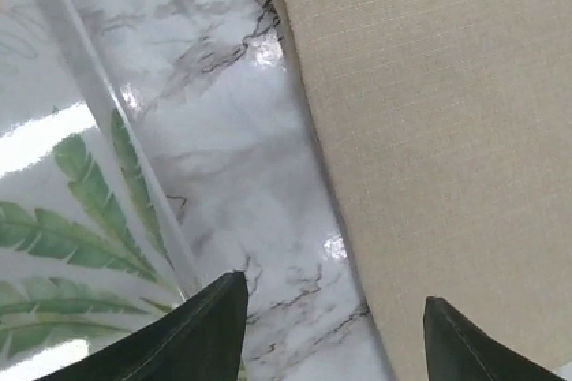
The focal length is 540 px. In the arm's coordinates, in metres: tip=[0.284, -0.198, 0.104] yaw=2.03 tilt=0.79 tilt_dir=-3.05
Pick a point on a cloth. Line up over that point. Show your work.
Cloth: at (545, 89)
Spot straight below the gripper: (268, 257)
Gap right in the picture ≈ 0.137 m
Gap up in the picture ≈ 0.076 m
Picture right, in the arm's axes = (cos(yaw), sin(yaw)) = (cos(2.03), sin(2.03)) = (-0.443, 0.896)
Picture up, in the arm's axes = (-sin(yaw), cos(yaw)) = (-0.896, -0.443)
Move = gap right × picture right + gap up × picture up = 0.137 × (-0.443, 0.896) + 0.076 × (-0.896, -0.443) = (-0.129, 0.089) m
New position = tip + move = (0.284, -0.198) + (-0.129, 0.089) = (0.155, -0.109) m
Distance to move = √((-0.129)² + 0.089²) = 0.157 m
Lined up before the move (within 0.02 m)? 0.157 ≥ 0.02, so no
